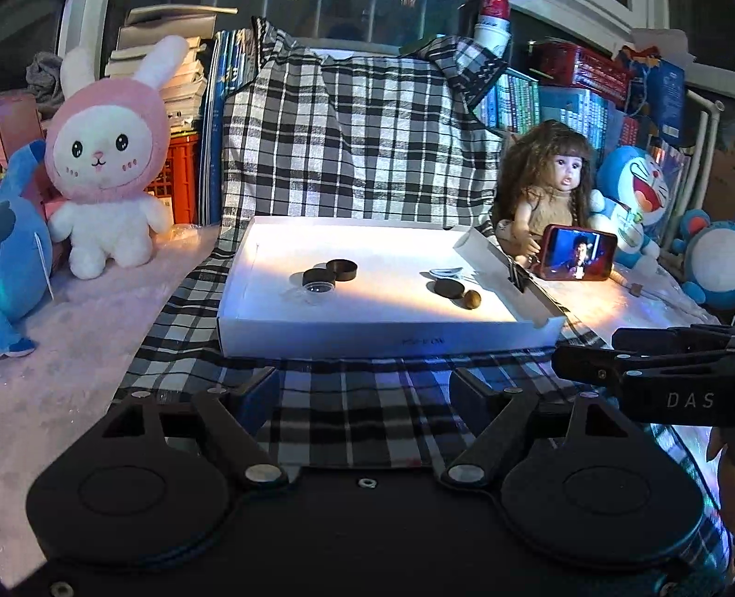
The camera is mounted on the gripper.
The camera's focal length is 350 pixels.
Work out how far the spot at (x=113, y=472) is from the dark disc at (x=449, y=288). Use millimetres.
347
Tell me how far into the scene the spot at (x=389, y=24) sits, measured from the camera. Use millimetres.
610
Determine whether the white shallow box at (x=369, y=338) is positioned farther from the camera than the spot at (x=581, y=328).
no
the brown nut further than 500 millimetres from cam
no
What depth does the camera see the spot at (x=338, y=416) at? Use millimetres.
215
Give a pixel on a pink rabbit plush, and its distance along the optical axis in millimetres.
(x=109, y=154), 271 millimetres
